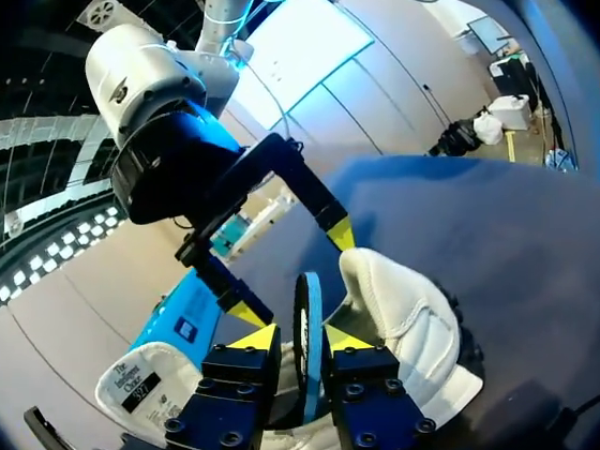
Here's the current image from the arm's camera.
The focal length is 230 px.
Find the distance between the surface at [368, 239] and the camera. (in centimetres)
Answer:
approx. 34.3 centimetres
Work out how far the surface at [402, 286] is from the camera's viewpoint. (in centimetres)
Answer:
approx. 8.7 centimetres
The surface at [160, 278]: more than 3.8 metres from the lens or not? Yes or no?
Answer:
no
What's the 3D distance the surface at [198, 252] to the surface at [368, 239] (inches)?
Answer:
approx. 10.0 inches
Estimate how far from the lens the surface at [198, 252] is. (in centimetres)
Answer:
approx. 17.3 centimetres
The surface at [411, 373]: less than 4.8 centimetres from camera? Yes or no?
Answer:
no
